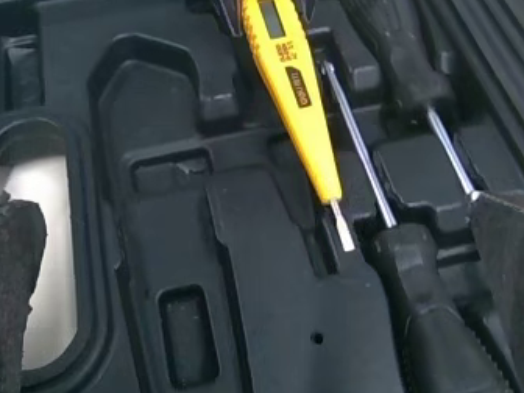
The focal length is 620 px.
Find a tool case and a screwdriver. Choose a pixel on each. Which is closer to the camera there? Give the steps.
Tool case: pixel (223, 387), depth ≈ 16.8 cm
Screwdriver: pixel (272, 24), depth ≈ 20.3 cm
Compare the depths: 16.8 < 20.3
Answer: tool case
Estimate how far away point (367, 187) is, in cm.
19.0
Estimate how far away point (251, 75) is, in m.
0.222
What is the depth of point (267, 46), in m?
0.199
